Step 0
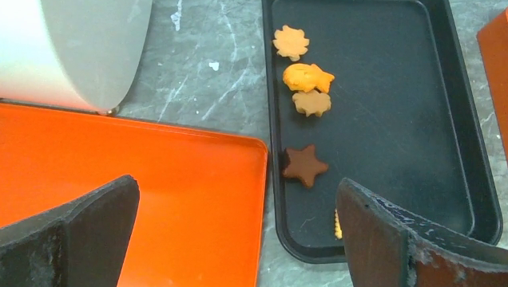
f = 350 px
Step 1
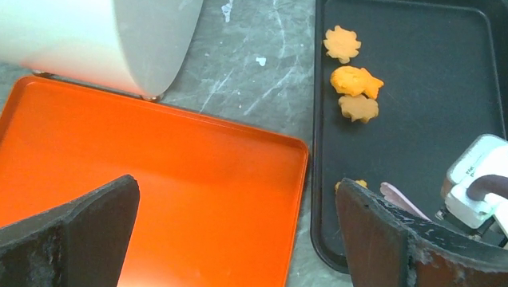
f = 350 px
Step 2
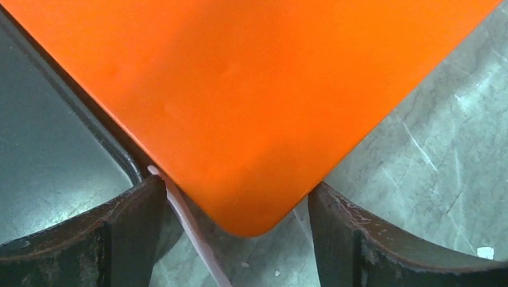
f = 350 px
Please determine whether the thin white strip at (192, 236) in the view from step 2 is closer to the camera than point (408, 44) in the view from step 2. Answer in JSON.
{"estimate": false}
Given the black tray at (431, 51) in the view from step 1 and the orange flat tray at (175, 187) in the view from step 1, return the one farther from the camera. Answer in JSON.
{"estimate": "black tray"}
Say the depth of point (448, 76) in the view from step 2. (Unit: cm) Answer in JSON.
{"estimate_cm": 19.0}
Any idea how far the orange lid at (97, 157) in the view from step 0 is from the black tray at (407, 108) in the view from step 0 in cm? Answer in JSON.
{"estimate_cm": 35.9}
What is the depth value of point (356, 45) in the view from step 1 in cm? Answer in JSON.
{"estimate_cm": 39.7}
